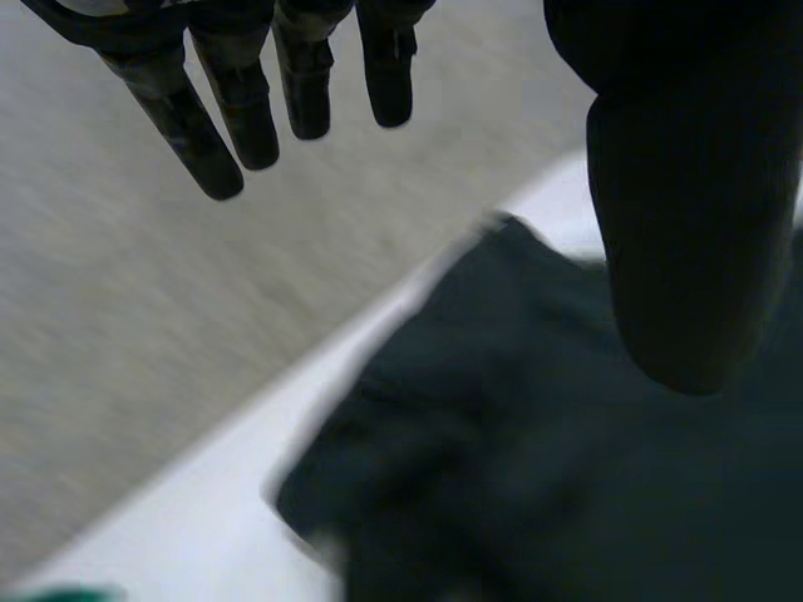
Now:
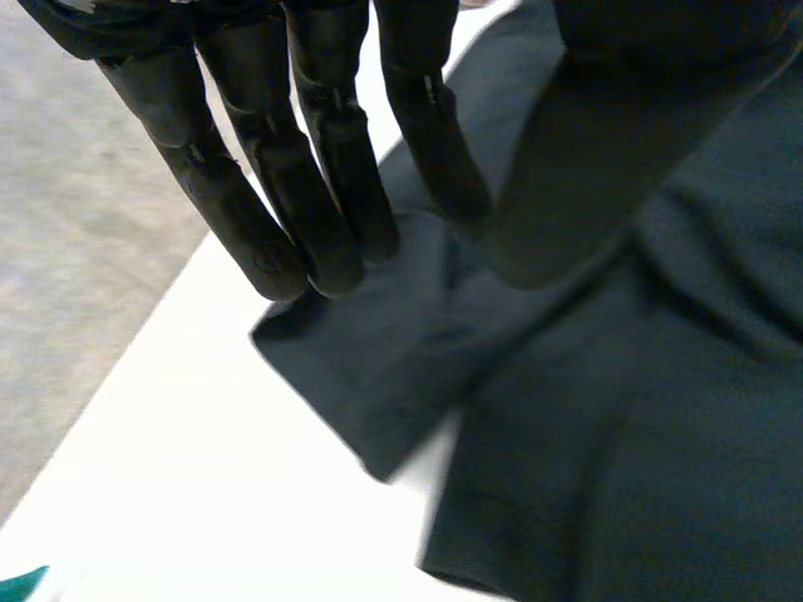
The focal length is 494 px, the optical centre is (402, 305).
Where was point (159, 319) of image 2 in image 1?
[287, 386]
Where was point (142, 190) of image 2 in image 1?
[314, 271]
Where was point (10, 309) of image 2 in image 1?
[179, 339]
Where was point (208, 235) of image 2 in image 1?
[353, 324]
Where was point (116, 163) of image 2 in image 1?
[302, 244]
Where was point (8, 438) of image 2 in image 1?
[131, 449]
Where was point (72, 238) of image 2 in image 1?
[246, 296]
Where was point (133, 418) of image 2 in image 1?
[235, 472]
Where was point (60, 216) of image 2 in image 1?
[245, 275]
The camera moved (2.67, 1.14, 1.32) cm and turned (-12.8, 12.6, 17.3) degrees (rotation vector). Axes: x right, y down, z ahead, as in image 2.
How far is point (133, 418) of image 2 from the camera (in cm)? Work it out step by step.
Match in image 1: (235, 472)
Lens distortion: small
Corrected for the turn = (235, 472) rotated by (12.8, -12.6, -17.3) degrees = (164, 426)
Disparity in x = 164 − 133 = 31 px
Pixels from centre = 164 − 402 = -238 px
Depth = (focal length × move right − pixels from centre × move ahead) / disparity = (494 × 2.67 − (-238) × 1.32) / 31 = (1318.98 − (-314.16)) / 31 = 1633.14 / 31 = 52.7 cm
